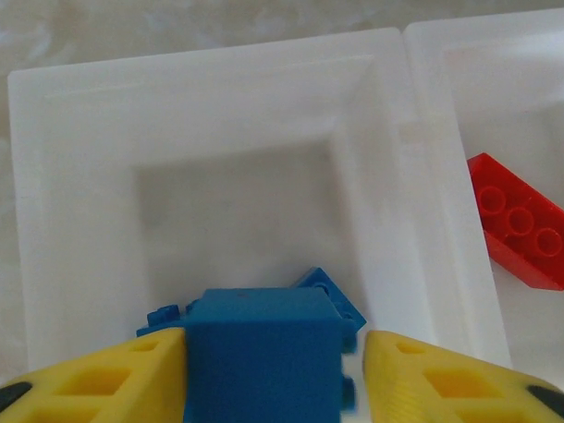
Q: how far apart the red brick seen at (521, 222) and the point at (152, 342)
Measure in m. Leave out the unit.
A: 0.165
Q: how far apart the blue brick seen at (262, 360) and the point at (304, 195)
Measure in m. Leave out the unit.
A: 0.109
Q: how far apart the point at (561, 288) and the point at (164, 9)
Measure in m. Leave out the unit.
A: 0.239
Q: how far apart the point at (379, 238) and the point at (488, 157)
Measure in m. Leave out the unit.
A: 0.079
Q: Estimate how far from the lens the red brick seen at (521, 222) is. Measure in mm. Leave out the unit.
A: 168
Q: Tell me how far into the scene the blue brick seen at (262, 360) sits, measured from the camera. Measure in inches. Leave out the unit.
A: 3.3
